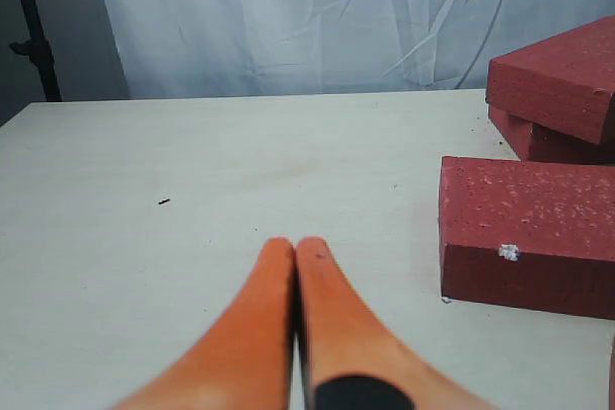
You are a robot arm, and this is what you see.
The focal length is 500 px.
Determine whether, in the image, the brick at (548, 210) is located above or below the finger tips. above
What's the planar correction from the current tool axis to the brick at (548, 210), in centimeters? right: 18.7 centimeters and down: 10.1 centimeters
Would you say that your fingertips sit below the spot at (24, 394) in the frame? no
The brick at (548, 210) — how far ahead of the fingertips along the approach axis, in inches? roughly 8.8 inches
